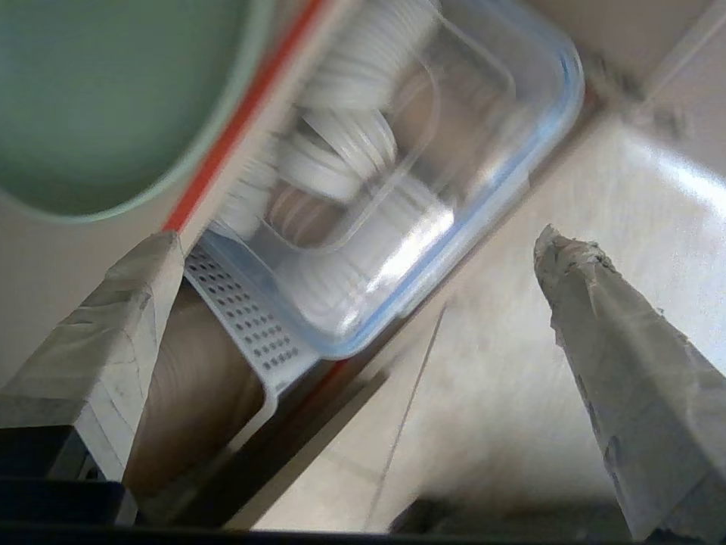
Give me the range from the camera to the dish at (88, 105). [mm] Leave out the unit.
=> 232
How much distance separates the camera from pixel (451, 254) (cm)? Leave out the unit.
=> 38.4
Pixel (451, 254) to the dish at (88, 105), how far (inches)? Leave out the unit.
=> 10.4
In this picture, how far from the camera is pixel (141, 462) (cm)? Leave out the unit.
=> 43.8
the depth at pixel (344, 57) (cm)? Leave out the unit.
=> 39.0
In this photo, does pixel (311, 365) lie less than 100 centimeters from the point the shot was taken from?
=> Yes.
